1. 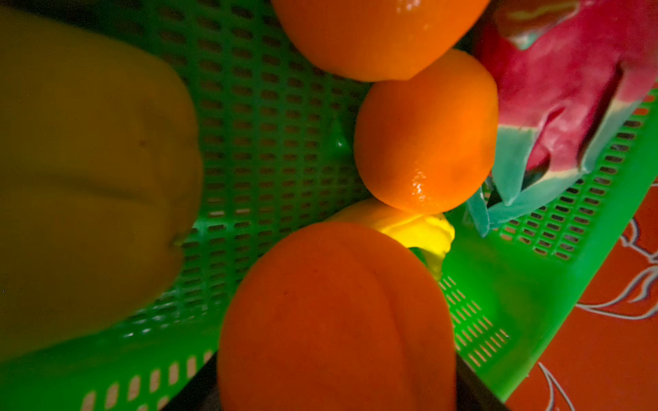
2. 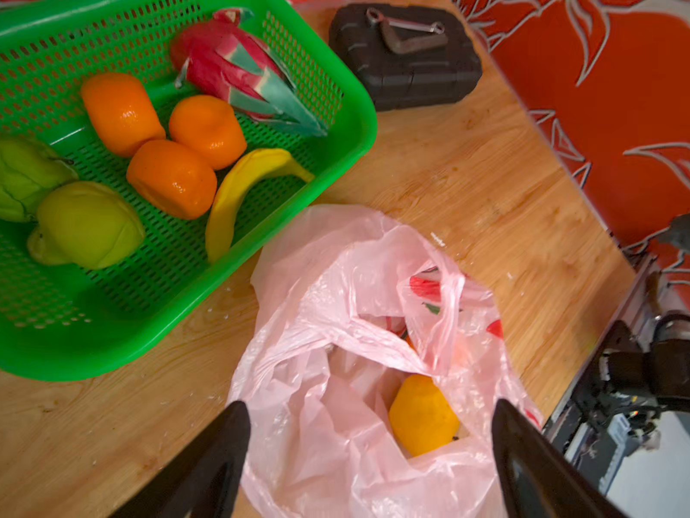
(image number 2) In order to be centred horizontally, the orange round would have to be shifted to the right.
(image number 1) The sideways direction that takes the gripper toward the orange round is right.
